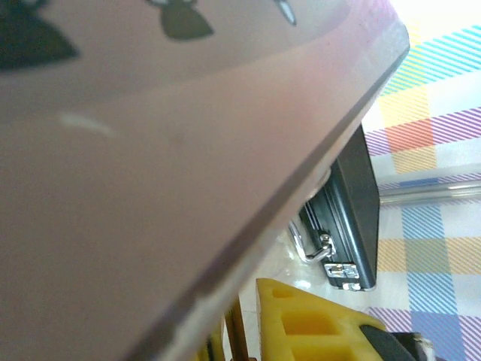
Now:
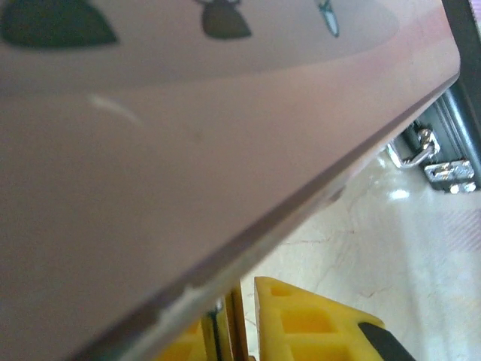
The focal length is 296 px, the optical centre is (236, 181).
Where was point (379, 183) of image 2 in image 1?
[288, 272]
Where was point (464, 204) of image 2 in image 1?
[353, 300]
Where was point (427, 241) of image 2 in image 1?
hidden
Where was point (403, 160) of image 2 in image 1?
[307, 256]
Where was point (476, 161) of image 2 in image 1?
[360, 266]
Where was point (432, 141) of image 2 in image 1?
[330, 245]
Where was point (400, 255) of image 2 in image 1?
hidden
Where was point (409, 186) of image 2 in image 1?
[311, 279]
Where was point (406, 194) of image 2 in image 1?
[309, 285]
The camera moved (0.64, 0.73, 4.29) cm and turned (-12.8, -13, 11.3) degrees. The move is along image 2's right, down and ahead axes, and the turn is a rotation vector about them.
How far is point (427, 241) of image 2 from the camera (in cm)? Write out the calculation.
Same point in image 1: hidden, so can't triangulate
Depth ~ 33.8 cm
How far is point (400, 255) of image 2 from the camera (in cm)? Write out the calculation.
Same point in image 1: hidden, so can't triangulate
Depth ~ 28.1 cm
